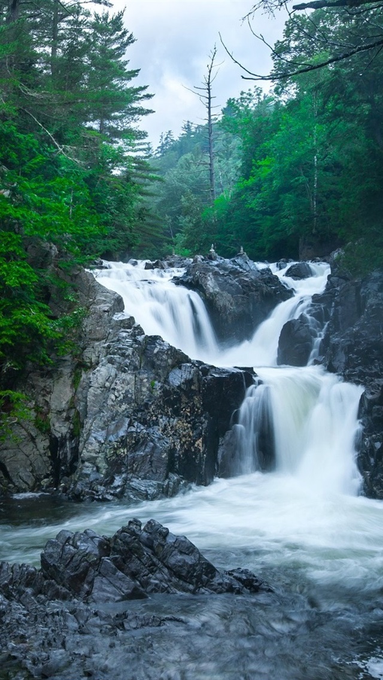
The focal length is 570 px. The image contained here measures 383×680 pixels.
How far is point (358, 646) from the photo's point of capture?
17.8 ft

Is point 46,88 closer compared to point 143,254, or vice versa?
point 46,88

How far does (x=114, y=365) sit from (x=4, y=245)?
326cm

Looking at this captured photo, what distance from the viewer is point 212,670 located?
4996mm

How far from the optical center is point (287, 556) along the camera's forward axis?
783 centimetres

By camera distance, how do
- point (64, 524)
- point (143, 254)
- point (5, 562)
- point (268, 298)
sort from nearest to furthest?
1. point (5, 562)
2. point (64, 524)
3. point (268, 298)
4. point (143, 254)

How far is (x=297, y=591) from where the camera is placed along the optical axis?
679 centimetres

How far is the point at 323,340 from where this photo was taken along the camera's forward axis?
1572 cm

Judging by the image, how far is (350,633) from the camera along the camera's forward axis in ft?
18.9

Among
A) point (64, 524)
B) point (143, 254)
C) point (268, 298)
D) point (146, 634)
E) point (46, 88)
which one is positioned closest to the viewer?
point (146, 634)

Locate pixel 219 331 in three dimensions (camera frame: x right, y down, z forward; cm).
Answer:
(88, -28, 1825)

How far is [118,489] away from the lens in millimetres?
10672

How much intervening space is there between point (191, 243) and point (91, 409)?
2330 centimetres

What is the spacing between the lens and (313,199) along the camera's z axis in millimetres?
26250

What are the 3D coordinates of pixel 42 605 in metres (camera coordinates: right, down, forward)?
(-1.54, 2.74, 5.93)

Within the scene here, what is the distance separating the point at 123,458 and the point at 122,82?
29.2m

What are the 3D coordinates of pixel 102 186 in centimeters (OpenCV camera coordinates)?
(-338, -580, 2172)

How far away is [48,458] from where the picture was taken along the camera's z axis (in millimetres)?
11711

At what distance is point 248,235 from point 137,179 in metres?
15.2

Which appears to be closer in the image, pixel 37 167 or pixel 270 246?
pixel 37 167

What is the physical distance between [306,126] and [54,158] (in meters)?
13.7

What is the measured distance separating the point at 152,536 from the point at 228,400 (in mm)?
5936

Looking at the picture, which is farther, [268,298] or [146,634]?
[268,298]
